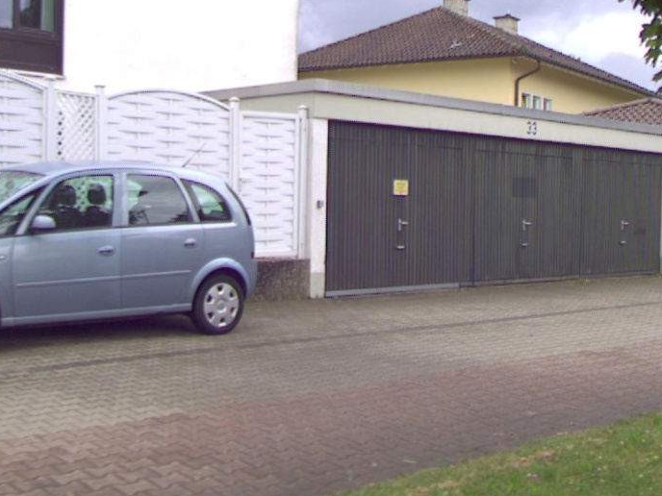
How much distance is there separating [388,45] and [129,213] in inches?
1040

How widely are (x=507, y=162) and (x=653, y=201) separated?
15.5 feet

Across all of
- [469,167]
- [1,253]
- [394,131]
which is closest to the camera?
[1,253]

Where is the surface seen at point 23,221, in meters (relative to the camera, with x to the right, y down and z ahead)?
(-2.60, -0.21, 7.93)

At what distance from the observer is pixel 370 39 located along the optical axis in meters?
36.3

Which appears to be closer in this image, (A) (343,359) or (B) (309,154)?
(A) (343,359)

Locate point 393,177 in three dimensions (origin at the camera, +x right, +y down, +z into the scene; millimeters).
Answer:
(881, -974, 13715)

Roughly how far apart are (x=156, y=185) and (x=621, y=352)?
500 centimetres

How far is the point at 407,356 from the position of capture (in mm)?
8437

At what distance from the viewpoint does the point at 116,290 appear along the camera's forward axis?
27.9 feet

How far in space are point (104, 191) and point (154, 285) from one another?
0.96 m

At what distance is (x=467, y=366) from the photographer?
8087 millimetres

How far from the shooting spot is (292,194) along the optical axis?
41.1 ft

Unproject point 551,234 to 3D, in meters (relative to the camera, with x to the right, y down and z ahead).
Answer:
(3.74, -0.24, 16.56)

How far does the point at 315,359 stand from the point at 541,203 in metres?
9.25

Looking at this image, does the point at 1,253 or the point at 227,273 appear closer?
the point at 1,253

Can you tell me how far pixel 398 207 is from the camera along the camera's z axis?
45.4ft

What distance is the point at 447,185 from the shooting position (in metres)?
14.5

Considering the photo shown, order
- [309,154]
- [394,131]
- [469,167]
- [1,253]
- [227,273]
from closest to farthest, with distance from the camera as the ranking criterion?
[1,253] < [227,273] < [309,154] < [394,131] < [469,167]

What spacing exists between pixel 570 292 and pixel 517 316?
10.5ft

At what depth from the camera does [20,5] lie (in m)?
16.1

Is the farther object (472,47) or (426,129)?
(472,47)

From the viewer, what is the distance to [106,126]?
34.9ft
